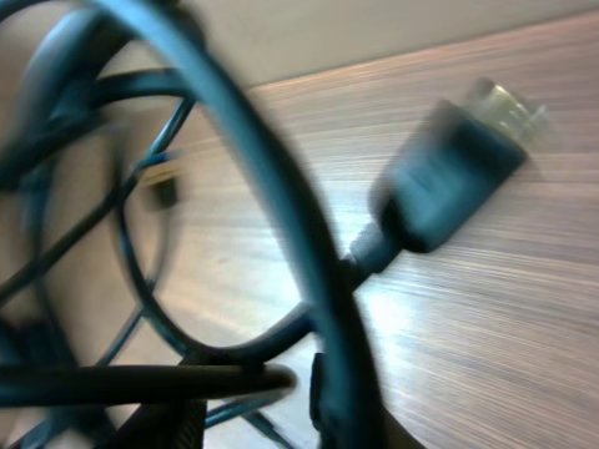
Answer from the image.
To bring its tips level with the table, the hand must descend 29.8 cm.
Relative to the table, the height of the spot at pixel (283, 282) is 0.0 cm.
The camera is 37.3 cm above the table.
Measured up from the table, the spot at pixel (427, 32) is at 2.0 cm.
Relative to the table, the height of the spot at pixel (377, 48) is 1.6 cm.
